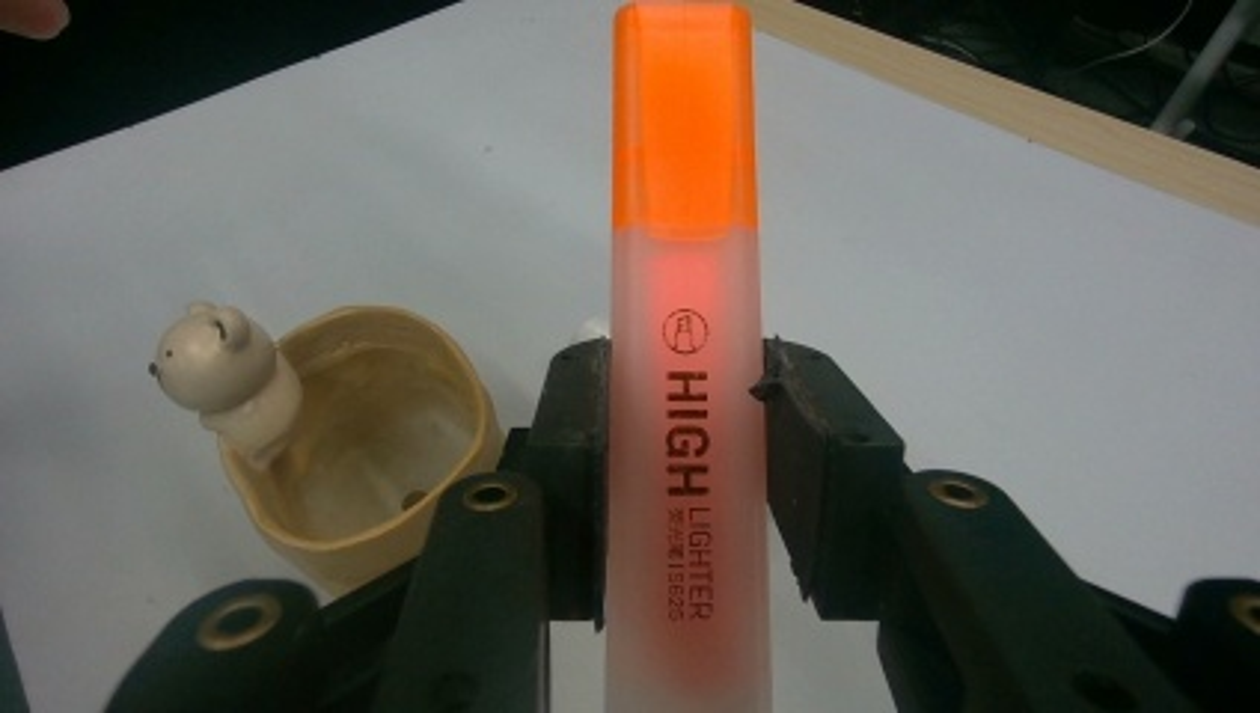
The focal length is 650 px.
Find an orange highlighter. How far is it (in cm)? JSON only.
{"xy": [684, 601], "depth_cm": 8.6}
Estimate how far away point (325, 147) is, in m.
0.39
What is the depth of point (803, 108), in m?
0.40
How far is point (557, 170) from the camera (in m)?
0.36
